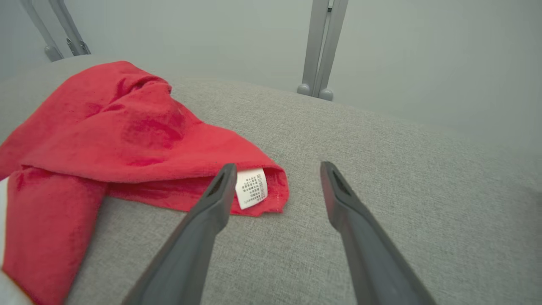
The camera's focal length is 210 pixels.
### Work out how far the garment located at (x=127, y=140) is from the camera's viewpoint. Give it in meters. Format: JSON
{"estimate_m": 0.174}

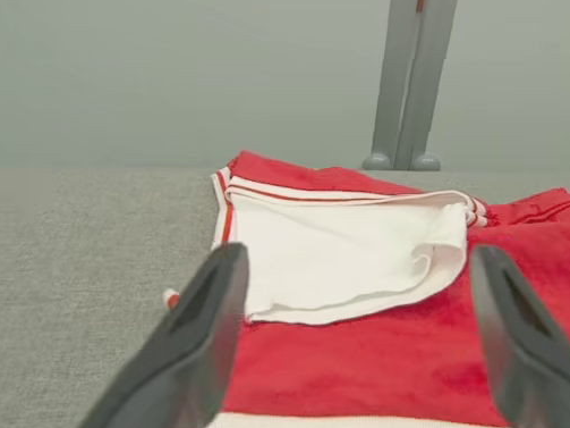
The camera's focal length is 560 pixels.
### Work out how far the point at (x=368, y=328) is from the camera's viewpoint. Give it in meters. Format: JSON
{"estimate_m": 0.249}

